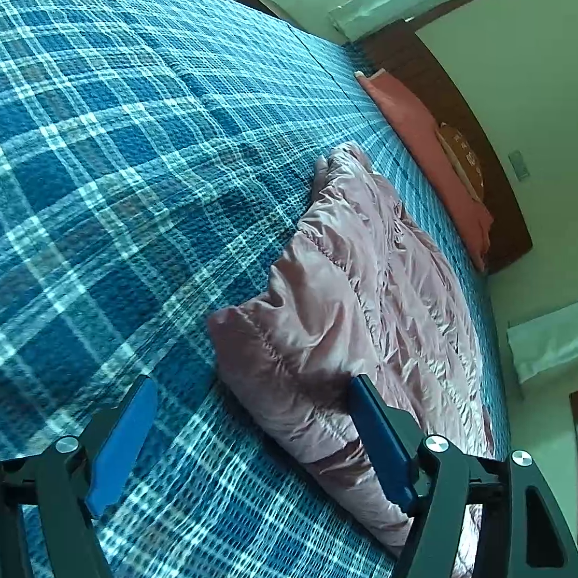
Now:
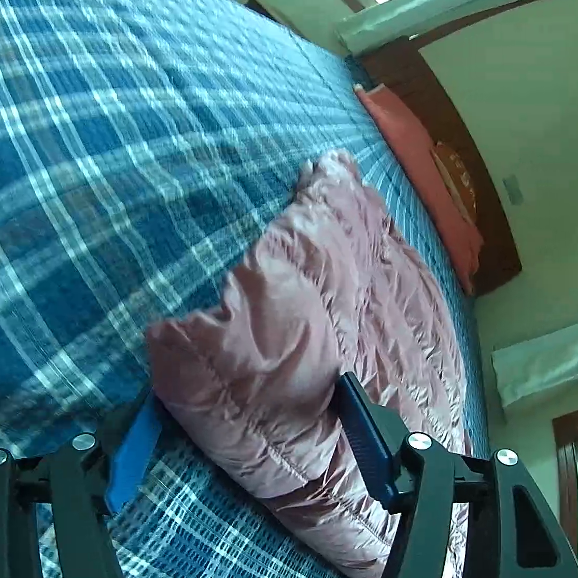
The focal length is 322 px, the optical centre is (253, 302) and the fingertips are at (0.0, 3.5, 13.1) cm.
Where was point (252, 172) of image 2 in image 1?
[273, 171]
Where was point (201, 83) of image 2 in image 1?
[216, 88]
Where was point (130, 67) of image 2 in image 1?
[152, 79]
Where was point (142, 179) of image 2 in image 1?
[181, 185]
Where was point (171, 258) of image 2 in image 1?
[212, 255]
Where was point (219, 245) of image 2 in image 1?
[251, 241]
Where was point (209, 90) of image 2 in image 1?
[224, 94]
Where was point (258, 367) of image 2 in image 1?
[305, 342]
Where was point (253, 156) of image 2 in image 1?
[272, 155]
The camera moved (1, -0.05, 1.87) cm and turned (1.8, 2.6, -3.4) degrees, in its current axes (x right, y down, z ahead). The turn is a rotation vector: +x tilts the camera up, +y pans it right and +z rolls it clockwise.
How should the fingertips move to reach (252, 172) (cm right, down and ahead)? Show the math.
In image 1: (273, 171)
Lens distortion: too large to triangulate
Depth by eye: about 21.3 cm
Right of the camera: about -0.1 cm
Down from the camera: about -9.1 cm
Offset = (right, down, depth) - fingertips = (-0.1, -9.1, 21.3) - (0.0, 3.5, 13.1) = (-0.1, -12.6, 8.2) cm
If I closed now, would that point be between the fingertips? no
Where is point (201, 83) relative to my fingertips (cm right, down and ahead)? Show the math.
In image 1: (216, 88)
Lens distortion: too large to triangulate
Depth by eye: about 20.2 cm
Right of the camera: about -4.0 cm
Down from the camera: about -16.7 cm
Offset = (right, down, depth) - fingertips = (-4.0, -16.7, 20.2) - (0.0, 3.5, 13.1) = (-4.0, -20.2, 7.1) cm
If I closed now, would that point be between the fingertips? no
